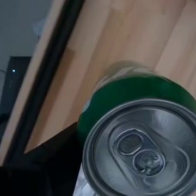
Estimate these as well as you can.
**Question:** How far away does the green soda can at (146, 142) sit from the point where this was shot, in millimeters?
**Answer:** 78 millimeters

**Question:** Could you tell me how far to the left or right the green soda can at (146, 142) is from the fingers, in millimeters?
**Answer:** Right 3 millimeters

